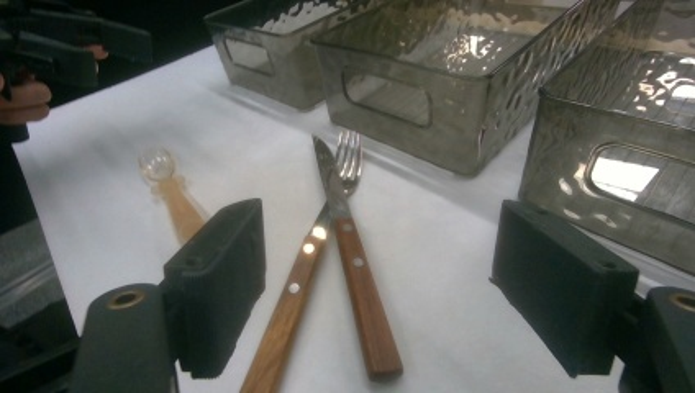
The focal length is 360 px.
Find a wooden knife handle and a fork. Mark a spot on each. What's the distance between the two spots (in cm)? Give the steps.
Wooden knife handle: at (379, 351), depth ≈ 16.2 cm
Fork: at (264, 375), depth ≈ 16.2 cm
Offset in the image plane ≈ 5.4 cm
Depth offset = 16.2 - 16.2 = 0.0 cm
Total distance = sqrt(offset in the image plane^2 + depth offset^2) = sqrt(5.4^2 + 0.0^2) = 5.4 cm
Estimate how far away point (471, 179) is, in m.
0.25
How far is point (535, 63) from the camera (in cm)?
23.7
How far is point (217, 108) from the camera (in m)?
0.39
